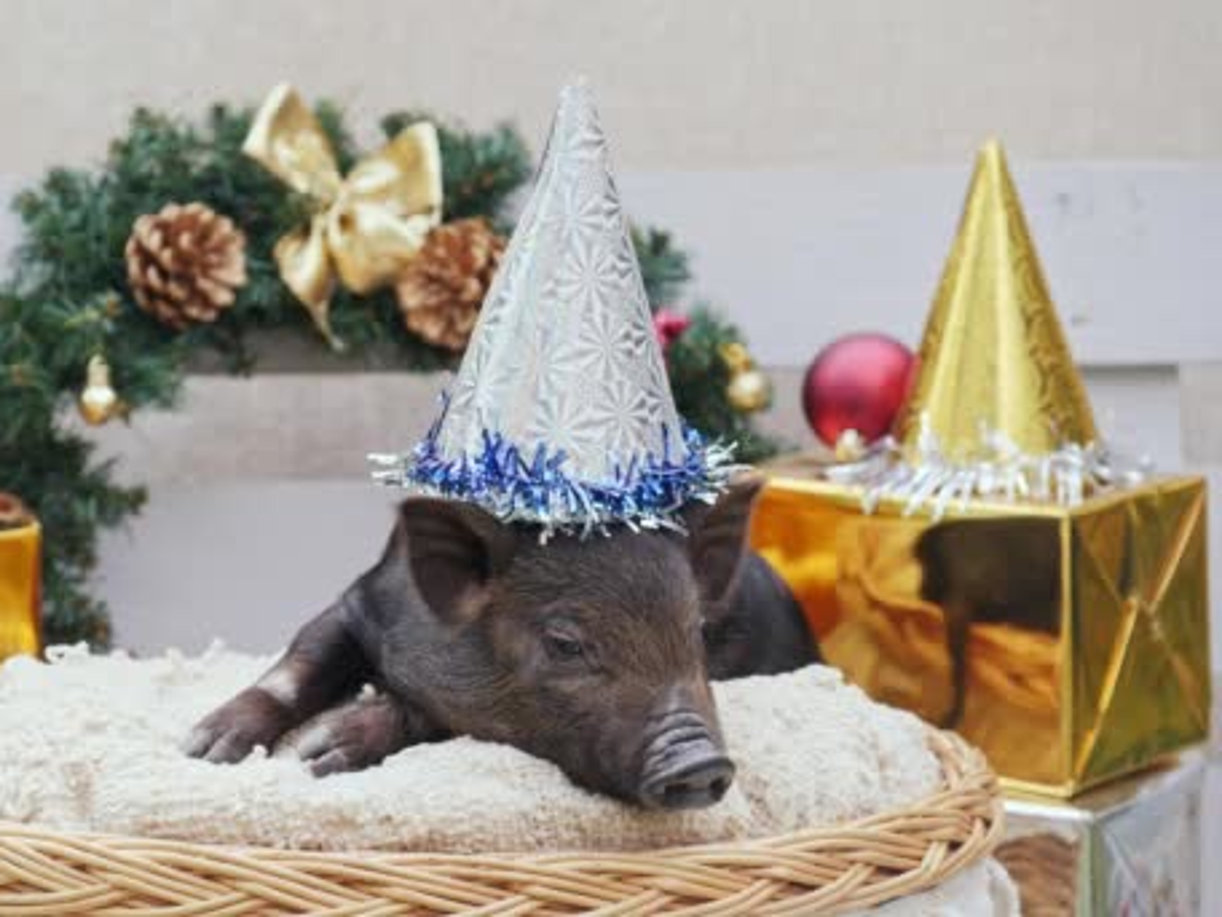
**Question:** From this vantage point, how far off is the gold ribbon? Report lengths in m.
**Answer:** 1.64 m or so.

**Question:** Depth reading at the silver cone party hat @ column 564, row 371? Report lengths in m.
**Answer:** About 1.12 m from the camera.

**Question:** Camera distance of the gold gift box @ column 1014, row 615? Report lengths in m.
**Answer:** The depth is 1.41 m.

